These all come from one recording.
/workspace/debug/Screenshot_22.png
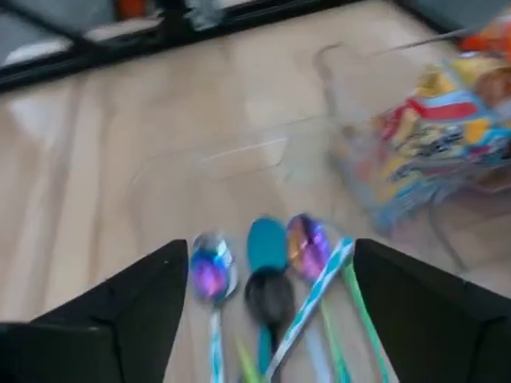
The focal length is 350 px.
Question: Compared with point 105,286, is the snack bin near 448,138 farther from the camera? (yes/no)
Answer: yes

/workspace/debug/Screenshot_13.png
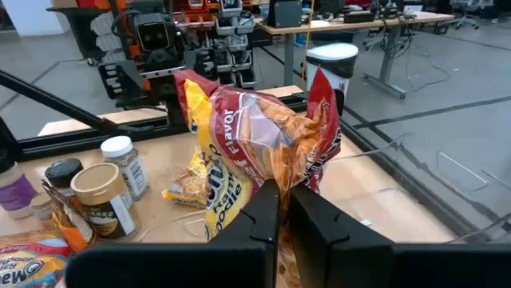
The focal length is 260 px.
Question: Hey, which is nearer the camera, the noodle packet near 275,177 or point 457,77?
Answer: noodle packet near 275,177

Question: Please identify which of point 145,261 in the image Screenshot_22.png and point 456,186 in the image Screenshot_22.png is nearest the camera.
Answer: point 145,261 in the image Screenshot_22.png

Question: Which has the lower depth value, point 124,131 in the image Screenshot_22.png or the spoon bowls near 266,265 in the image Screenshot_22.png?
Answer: spoon bowls near 266,265 in the image Screenshot_22.png

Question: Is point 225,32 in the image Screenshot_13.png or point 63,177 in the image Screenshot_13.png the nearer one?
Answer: point 63,177 in the image Screenshot_13.png

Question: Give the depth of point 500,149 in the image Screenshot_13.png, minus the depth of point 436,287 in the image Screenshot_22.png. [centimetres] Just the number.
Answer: 181.5

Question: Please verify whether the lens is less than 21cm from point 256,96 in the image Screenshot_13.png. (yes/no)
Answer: yes

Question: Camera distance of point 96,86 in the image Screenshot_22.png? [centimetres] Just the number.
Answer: 55.5

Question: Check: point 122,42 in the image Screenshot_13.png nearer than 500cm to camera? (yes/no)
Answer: yes

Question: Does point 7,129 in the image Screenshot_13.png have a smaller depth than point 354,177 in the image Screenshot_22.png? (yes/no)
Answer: no

